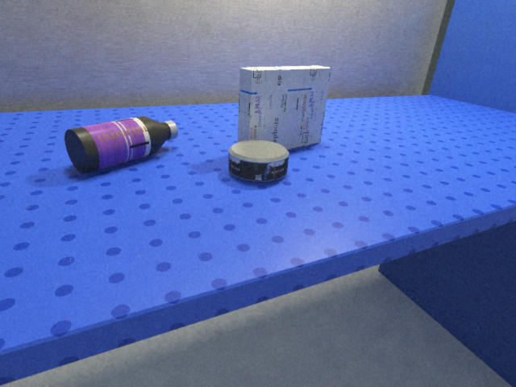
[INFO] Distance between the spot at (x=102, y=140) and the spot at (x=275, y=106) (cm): 25
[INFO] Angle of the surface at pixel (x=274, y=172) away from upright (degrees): 0
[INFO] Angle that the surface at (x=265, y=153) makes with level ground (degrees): 0
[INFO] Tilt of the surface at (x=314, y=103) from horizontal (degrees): 90
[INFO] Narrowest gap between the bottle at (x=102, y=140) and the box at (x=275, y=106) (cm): 10
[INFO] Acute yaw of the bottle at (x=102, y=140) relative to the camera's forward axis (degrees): 37
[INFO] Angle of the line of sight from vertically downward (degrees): 63
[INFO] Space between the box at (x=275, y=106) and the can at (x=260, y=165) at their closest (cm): 1
